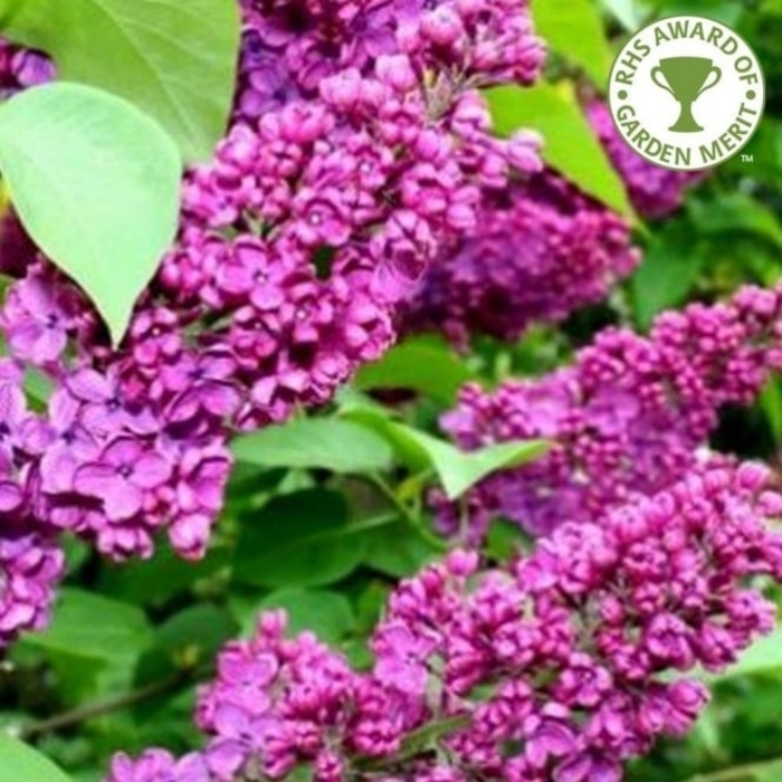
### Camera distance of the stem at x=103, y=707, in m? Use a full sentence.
Along the camera's viewing axis, the stem at x=103, y=707 is 1.58 m out.

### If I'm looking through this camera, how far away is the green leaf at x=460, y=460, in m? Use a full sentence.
Along the camera's viewing axis, the green leaf at x=460, y=460 is 1.34 m out.

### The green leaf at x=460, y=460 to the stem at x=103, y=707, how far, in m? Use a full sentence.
Between the green leaf at x=460, y=460 and the stem at x=103, y=707, the distance is 0.29 m.

